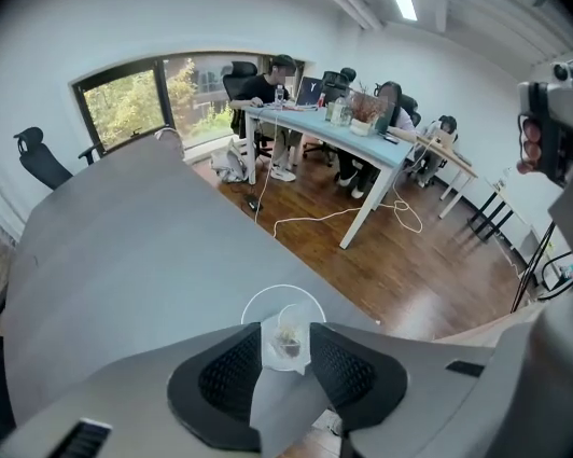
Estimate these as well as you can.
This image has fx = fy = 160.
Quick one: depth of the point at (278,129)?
1.36 m
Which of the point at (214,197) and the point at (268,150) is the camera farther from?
the point at (268,150)
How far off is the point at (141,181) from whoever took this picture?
0.40 m
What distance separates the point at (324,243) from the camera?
1.29 m
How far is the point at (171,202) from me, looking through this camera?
0.35 m
